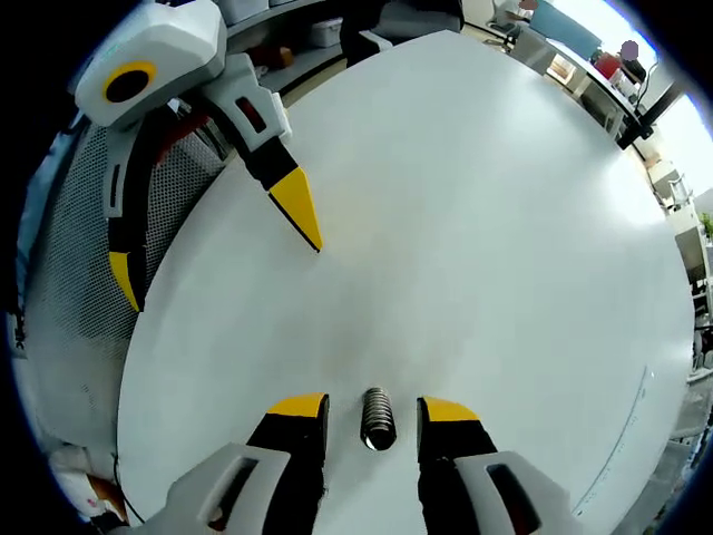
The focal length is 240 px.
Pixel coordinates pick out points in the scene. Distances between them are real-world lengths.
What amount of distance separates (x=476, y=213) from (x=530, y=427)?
0.605 feet

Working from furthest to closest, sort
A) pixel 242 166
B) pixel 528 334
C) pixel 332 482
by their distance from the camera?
pixel 242 166
pixel 528 334
pixel 332 482

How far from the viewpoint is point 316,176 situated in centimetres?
16.9

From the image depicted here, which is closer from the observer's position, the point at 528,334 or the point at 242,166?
the point at 528,334

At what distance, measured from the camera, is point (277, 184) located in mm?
107

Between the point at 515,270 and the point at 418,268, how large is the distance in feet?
0.264

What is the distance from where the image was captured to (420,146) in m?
0.176

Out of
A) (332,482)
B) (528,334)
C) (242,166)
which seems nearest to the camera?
(332,482)

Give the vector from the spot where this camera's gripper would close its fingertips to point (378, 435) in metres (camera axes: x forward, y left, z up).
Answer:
(-0.038, -0.001, -0.004)

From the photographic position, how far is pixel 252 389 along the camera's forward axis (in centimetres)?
14.0

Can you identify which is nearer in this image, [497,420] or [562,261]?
[497,420]

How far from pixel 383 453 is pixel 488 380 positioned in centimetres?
8.9

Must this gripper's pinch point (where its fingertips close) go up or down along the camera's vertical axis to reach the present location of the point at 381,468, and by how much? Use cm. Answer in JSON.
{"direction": "down", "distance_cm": 7.0}

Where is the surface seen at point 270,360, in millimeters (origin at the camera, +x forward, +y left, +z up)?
(144, 65, -52)

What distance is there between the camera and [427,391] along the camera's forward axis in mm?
142

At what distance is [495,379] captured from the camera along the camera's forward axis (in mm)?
143

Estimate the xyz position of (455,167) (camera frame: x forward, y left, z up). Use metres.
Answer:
(0.173, -0.075, 0.098)

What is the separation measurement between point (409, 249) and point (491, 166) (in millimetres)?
120

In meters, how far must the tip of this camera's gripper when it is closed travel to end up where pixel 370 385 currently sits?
0.017

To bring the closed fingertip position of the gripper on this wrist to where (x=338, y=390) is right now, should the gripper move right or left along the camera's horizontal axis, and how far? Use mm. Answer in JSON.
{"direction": "left", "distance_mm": 22}

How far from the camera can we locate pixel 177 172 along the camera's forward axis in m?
0.152

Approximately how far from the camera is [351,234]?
160 millimetres

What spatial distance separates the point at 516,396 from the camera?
140 millimetres

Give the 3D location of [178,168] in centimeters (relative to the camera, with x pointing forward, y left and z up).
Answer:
(15.0, 17.6, 10.8)

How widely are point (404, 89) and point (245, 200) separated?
20.3 cm

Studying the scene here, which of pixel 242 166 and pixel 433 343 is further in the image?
pixel 242 166

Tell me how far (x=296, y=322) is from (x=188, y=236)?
0.415ft
